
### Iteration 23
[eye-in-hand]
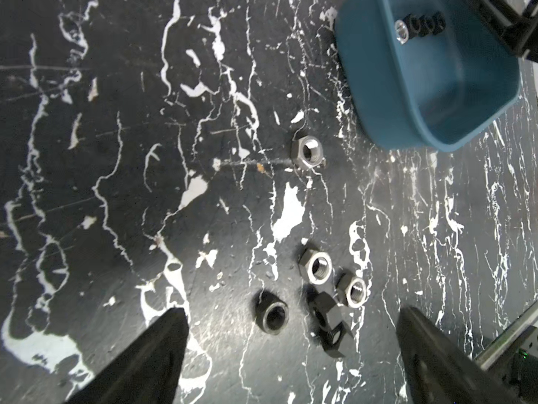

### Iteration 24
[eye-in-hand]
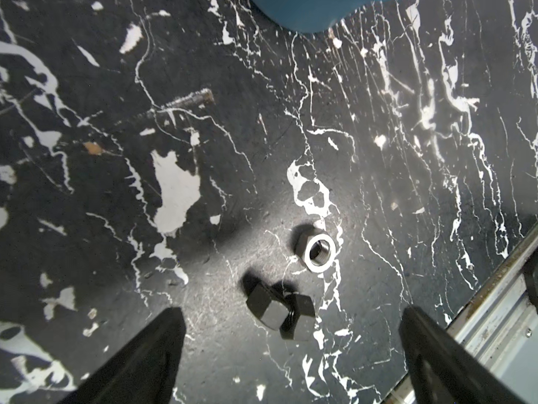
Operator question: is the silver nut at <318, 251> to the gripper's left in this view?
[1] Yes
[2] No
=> [2]
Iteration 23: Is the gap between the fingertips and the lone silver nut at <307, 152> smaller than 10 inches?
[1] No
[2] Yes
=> [2]
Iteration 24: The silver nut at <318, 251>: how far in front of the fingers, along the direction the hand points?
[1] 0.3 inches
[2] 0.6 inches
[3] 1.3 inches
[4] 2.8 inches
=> [4]
